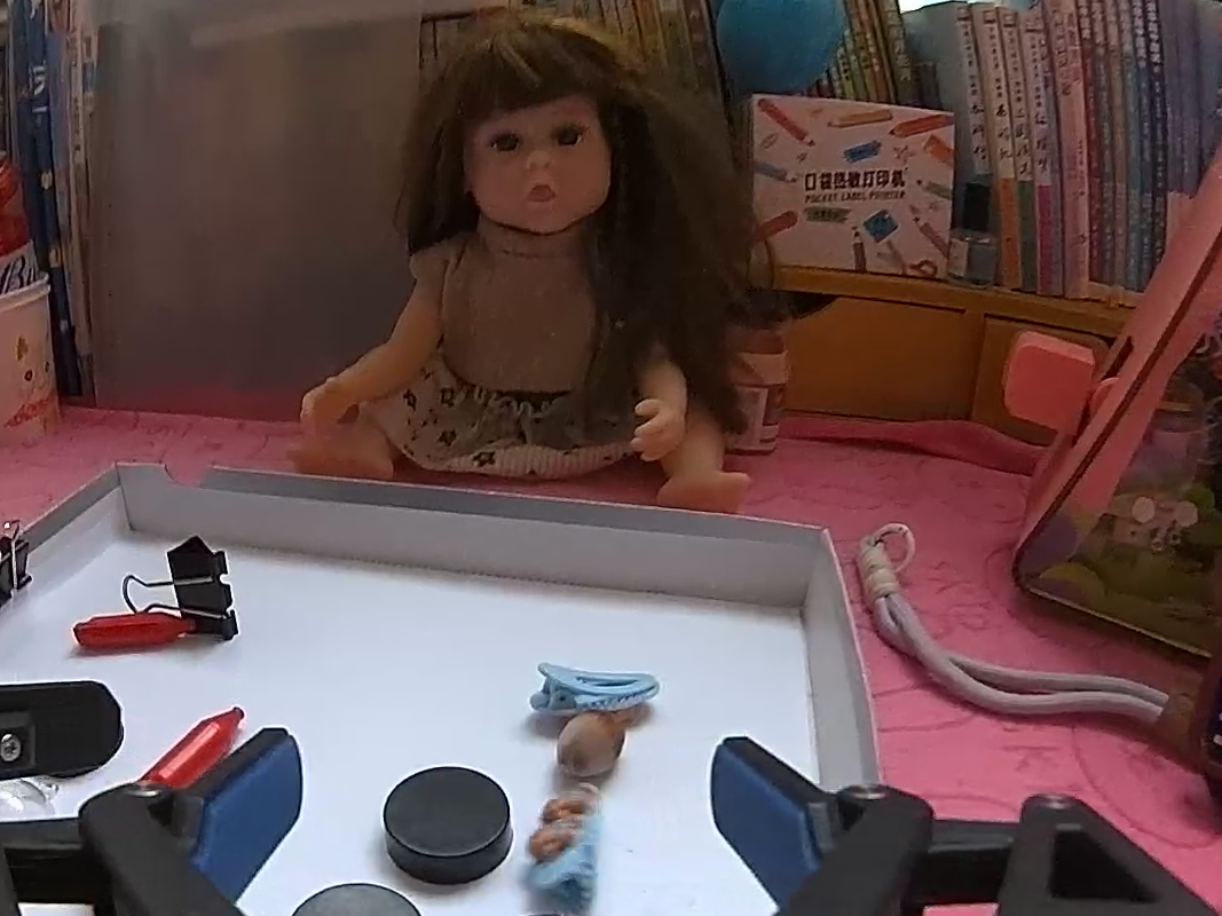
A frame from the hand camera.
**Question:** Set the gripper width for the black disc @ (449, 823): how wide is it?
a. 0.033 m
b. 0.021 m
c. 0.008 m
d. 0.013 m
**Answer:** a.

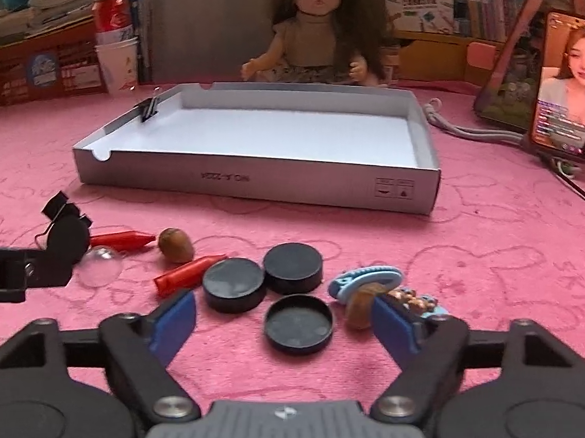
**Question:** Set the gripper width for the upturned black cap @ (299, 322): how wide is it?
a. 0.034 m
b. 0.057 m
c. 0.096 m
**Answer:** a.

